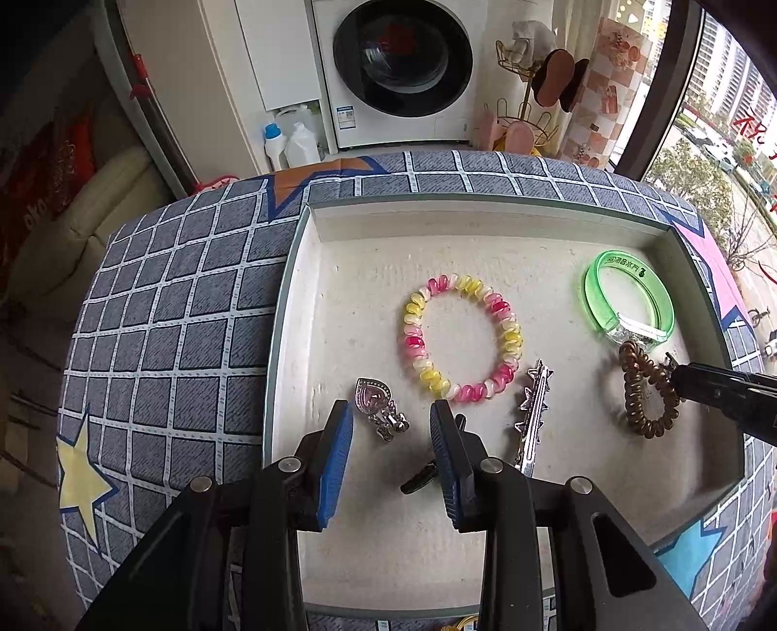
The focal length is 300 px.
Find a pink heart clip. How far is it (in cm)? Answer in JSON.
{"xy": [379, 406], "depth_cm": 14.1}
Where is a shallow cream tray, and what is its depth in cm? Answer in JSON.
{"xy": [310, 301], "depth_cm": 16.9}
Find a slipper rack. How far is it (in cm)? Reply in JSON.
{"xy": [524, 114], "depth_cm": 89.5}
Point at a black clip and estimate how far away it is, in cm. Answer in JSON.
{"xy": [420, 479], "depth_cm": 11.8}
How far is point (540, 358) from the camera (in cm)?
15.0
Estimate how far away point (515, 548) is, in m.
0.048
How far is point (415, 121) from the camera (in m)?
1.011
